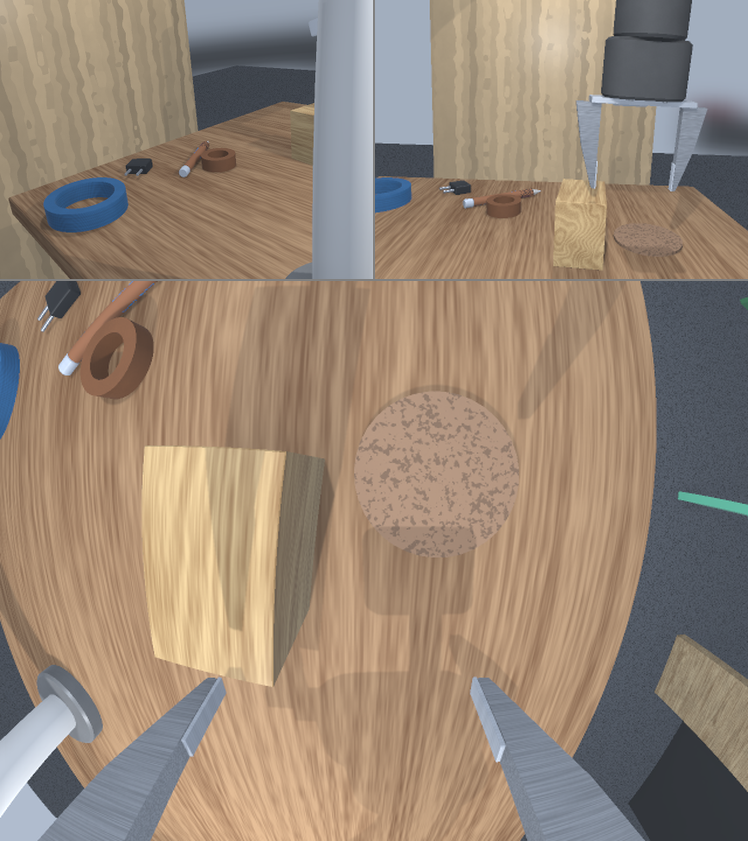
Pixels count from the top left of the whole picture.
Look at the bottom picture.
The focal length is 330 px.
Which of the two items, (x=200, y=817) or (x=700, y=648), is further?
(x=700, y=648)

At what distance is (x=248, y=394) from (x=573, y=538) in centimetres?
20.7

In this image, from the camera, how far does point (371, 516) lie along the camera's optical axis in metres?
0.171

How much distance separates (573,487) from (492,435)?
61 millimetres

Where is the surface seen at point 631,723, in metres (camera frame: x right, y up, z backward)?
(1.403, -0.881, -1.276)

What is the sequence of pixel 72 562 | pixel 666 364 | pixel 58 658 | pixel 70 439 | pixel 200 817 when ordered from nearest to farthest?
pixel 70 439 → pixel 72 562 → pixel 58 658 → pixel 200 817 → pixel 666 364

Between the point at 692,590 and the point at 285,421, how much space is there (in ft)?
5.989

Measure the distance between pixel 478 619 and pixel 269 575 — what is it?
0.133 m

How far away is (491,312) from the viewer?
0.142 m

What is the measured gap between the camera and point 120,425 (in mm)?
159

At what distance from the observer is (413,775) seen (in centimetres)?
23.1

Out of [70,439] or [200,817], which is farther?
[200,817]

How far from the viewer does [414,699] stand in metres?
0.208

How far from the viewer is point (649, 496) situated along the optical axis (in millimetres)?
168

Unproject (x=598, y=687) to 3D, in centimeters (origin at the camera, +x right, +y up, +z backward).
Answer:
(17.8, -10.0, -20.8)

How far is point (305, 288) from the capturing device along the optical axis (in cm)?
14.0

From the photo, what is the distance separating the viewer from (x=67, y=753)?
261 millimetres
